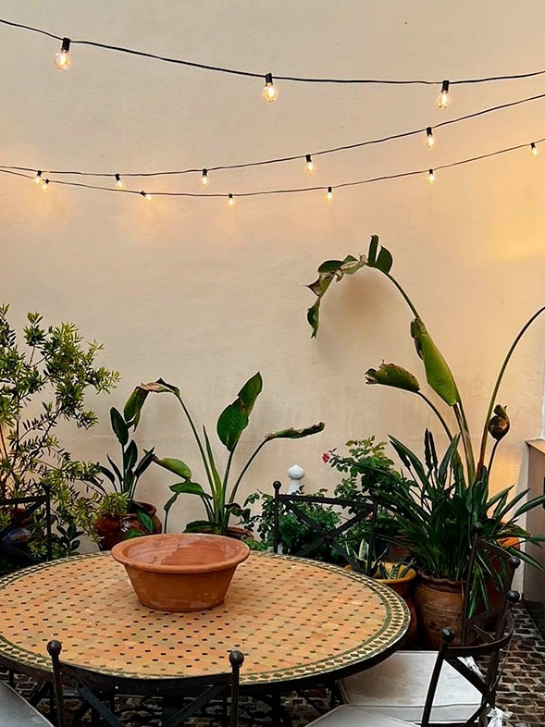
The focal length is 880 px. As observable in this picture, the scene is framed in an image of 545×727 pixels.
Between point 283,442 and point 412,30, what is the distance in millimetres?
2543

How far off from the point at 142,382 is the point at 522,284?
2377 millimetres

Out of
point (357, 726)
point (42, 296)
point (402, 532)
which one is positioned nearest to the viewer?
point (357, 726)

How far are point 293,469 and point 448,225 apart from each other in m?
1.73

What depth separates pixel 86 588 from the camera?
118 inches

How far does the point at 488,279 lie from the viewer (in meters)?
5.52

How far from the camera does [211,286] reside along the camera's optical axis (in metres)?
5.46

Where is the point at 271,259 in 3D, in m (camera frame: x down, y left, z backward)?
(-0.62, 0.02, -5.47)

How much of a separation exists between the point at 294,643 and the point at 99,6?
421cm

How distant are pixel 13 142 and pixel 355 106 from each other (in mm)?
2065

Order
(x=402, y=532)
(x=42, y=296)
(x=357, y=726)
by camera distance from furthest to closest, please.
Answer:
(x=42, y=296) → (x=402, y=532) → (x=357, y=726)

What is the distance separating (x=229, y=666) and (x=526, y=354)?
3.69m

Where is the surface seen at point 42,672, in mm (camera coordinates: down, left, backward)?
(819, 608, -2215)

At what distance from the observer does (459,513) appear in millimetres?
4462

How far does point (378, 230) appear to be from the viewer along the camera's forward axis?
5494mm

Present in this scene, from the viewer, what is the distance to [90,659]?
7.55ft

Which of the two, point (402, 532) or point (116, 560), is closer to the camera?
point (116, 560)

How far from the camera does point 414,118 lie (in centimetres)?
548

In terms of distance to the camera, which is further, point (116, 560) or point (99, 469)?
point (99, 469)

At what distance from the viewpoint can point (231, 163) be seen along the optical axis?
544 cm

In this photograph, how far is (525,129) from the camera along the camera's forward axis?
5487 millimetres

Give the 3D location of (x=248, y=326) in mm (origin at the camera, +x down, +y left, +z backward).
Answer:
(-223, 157, -5487)

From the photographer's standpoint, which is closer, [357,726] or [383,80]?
[357,726]
